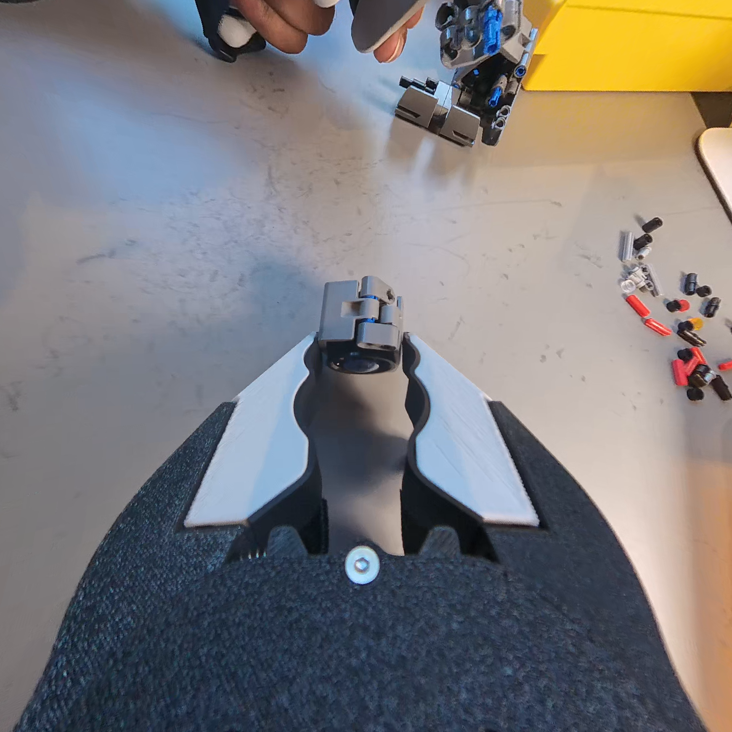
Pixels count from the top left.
Relative to the camera, is the point at 604,48 nearer than the grey hinged brick assembly at 360,323? Return JSON. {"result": false}
Relative to the camera, is the point at 679,27 nearer than the point at 527,56? Return JSON. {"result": false}
Relative to the camera, is the point at 531,402 nearer than the point at 51,443? Return JSON. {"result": false}
Relative to the camera, is the point at 314,67 nearer than the point at 45,467? Return JSON. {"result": false}
Checking: how far is the grey hinged brick assembly at 360,323 from the point at 604,48? Give it in centimetres. No need to be exact. Return JSON. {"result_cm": 28}
